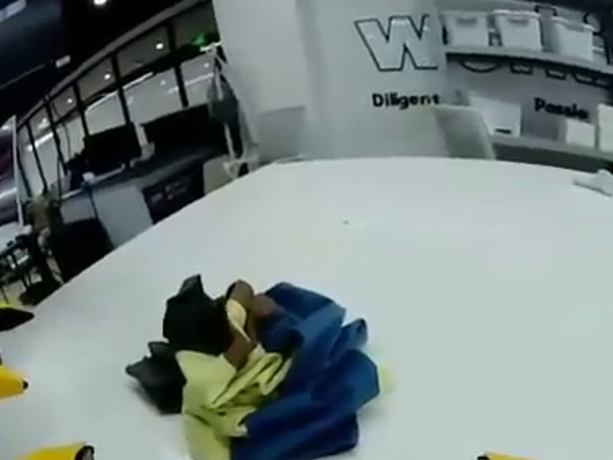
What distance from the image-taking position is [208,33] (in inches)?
126.76

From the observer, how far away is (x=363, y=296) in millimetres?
365

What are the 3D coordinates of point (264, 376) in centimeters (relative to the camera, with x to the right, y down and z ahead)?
(-2.7, 9.5, 20.9)

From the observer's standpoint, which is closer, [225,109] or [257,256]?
[257,256]

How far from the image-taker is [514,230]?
1.567ft

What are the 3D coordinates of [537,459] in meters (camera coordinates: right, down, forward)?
(0.158, 0.137, 0.150)

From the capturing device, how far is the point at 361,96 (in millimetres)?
2580

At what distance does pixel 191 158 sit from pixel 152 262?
6.683 ft

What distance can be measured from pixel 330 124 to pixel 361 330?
2649 mm

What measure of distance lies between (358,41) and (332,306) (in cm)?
270.3

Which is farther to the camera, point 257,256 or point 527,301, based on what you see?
point 257,256

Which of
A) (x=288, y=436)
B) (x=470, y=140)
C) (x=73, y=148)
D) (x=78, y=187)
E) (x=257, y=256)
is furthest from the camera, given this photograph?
(x=73, y=148)

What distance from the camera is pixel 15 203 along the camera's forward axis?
1.663ft

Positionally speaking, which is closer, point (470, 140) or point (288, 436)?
point (288, 436)

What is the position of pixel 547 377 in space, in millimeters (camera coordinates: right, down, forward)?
(201, 107, 211)

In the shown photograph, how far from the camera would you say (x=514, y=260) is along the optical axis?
388 mm

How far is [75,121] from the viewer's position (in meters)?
4.111

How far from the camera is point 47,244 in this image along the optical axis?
225.4 cm

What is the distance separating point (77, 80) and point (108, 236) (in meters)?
3.264

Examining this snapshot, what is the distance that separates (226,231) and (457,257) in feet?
1.341

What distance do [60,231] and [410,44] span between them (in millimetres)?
3065

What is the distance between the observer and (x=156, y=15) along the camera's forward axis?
3080 millimetres

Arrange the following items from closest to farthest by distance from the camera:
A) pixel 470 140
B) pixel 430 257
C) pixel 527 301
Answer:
pixel 527 301
pixel 430 257
pixel 470 140
